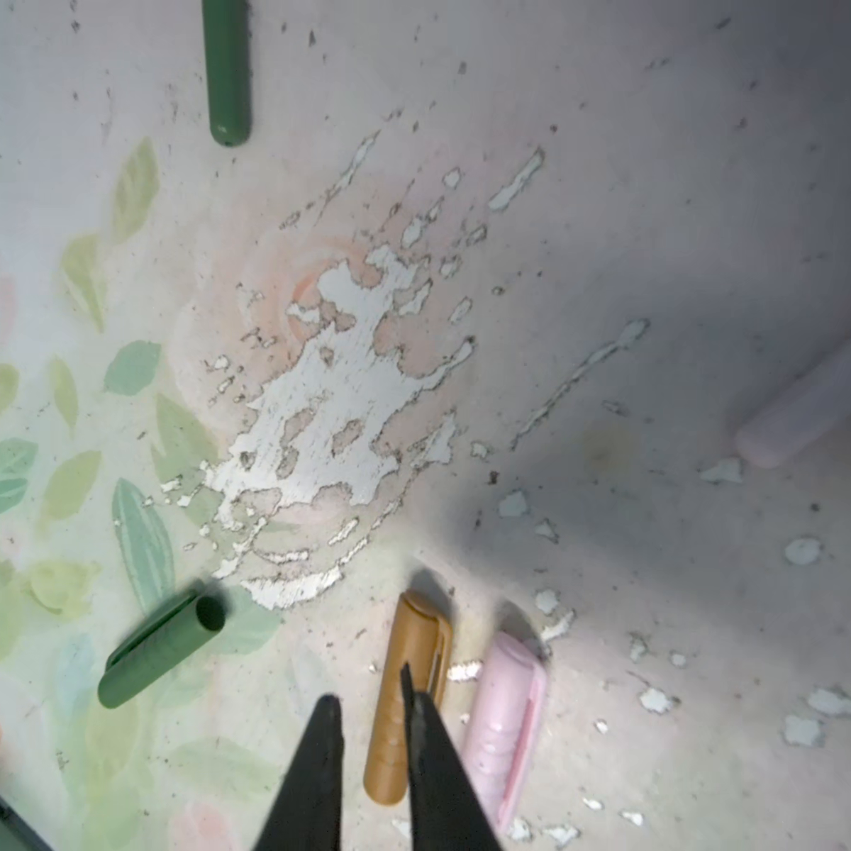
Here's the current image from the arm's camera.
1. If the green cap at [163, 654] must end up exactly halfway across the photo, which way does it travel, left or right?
Right
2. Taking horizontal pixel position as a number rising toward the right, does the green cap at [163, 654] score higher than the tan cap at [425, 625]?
No
